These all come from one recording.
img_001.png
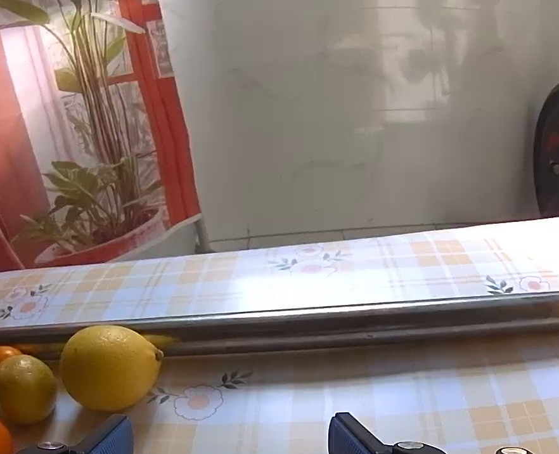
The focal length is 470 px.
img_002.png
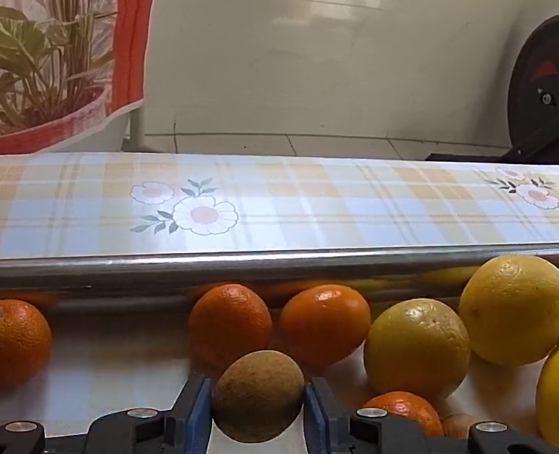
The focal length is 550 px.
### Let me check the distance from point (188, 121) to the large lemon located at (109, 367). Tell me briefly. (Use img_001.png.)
roughly 1.15 m

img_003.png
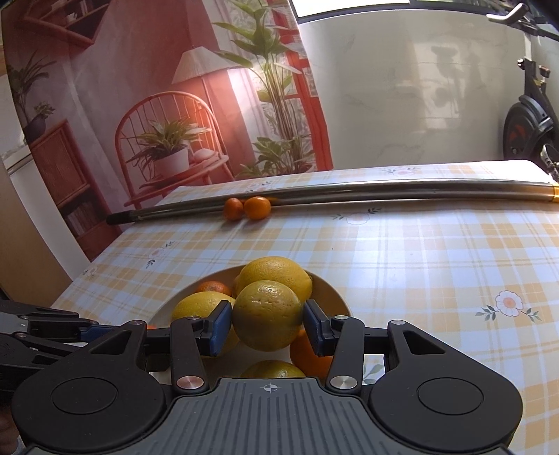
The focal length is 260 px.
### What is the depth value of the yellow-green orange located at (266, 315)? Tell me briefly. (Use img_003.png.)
0.13 m from the camera.

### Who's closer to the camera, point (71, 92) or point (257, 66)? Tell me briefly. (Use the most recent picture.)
Looks like point (71, 92).

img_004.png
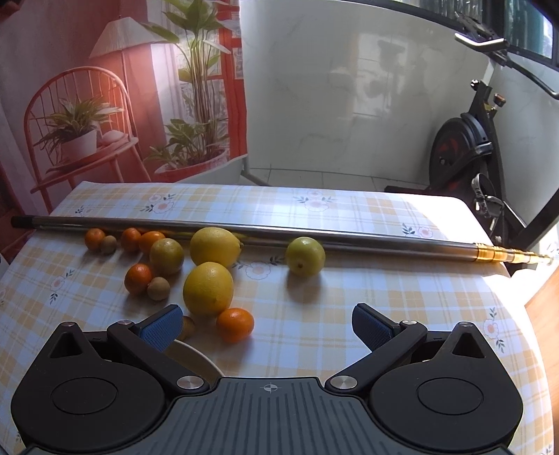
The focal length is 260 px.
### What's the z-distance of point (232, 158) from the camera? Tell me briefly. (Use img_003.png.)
Its depth is about 1.05 m.

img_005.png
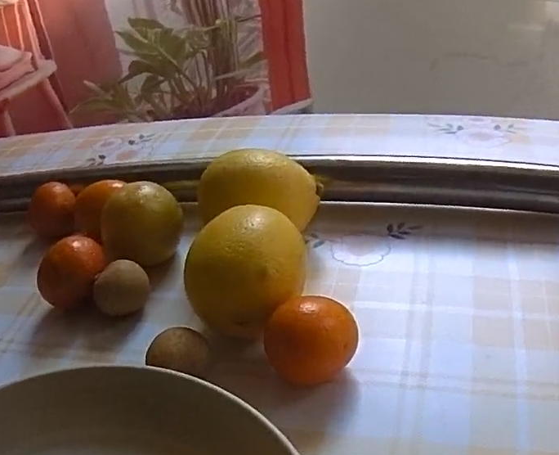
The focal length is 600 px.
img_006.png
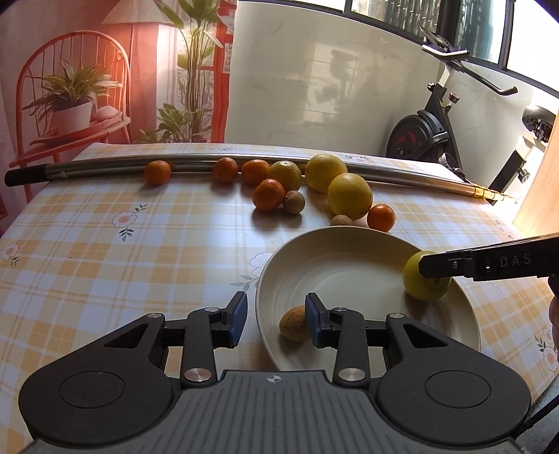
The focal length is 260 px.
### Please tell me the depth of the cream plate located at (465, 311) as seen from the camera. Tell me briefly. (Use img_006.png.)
That's 0.19 m.

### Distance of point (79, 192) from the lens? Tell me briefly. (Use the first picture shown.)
Looks like 1.01 m.

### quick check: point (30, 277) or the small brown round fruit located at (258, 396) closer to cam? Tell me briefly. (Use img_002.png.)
The small brown round fruit located at (258, 396), it seems.

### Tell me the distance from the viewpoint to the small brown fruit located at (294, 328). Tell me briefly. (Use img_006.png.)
The camera is 0.17 m from the small brown fruit located at (294, 328).

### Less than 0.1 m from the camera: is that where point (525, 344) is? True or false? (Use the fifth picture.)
False

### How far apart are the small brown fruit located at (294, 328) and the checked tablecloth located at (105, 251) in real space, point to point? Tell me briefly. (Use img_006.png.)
0.20 m

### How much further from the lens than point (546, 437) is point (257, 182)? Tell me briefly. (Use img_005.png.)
It's 0.10 m farther away.

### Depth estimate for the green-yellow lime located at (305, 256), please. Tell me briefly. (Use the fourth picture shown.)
Around 0.30 m.

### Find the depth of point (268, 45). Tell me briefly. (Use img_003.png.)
About 0.87 m.

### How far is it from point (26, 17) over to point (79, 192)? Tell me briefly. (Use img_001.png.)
~0.42 m

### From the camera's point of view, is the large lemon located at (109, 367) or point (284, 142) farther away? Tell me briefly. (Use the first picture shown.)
The more distant is point (284, 142).

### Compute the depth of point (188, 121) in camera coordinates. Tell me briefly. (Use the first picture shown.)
It's roughly 1.33 m from the lens.

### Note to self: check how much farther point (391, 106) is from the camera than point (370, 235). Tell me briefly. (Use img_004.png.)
I'd say 0.79 m.

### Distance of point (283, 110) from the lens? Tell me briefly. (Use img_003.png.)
1.03 m.

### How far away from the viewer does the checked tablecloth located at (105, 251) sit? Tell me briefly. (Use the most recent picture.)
Estimated at 0.22 m.

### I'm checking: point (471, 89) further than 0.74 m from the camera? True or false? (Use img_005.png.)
True

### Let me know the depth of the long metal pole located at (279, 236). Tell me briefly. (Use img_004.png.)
The camera is 0.34 m from the long metal pole located at (279, 236).

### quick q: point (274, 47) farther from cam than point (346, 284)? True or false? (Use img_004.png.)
True

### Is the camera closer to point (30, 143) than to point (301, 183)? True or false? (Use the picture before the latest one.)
False

